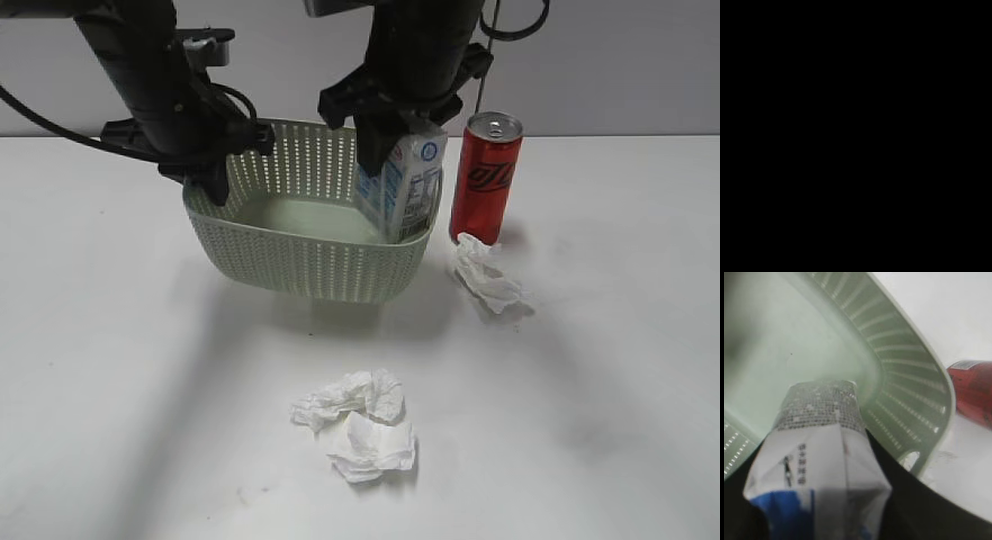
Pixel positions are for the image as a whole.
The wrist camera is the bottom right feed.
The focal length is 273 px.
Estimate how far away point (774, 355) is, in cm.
27.7
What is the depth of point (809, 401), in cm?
10.5
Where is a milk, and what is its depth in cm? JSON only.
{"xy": [821, 456], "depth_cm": 7.3}
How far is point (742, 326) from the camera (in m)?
0.274
